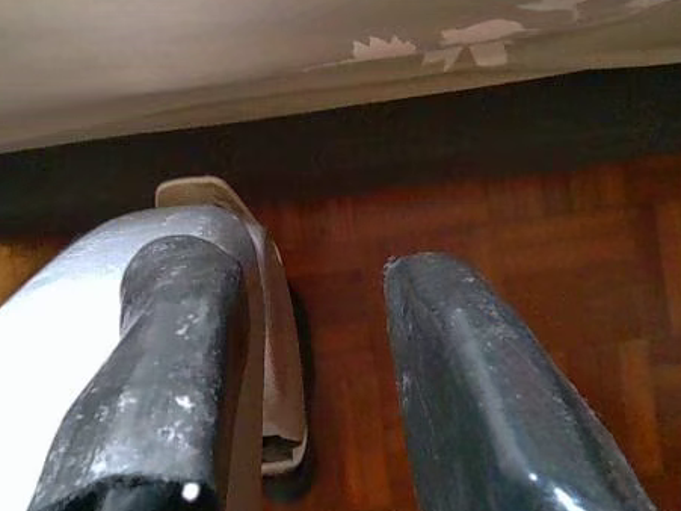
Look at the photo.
less depth (the spot at [221, 312] vs the spot at [600, 274])	The spot at [221, 312].
depth of the spot at [550, 368]	68 mm.
camera-to-spot at [331, 288] distance	620 mm.
viewer distance to the spot at [326, 430]	627 mm.
measured distance the spot at [221, 312] to the spot at [500, 183]	588 mm.
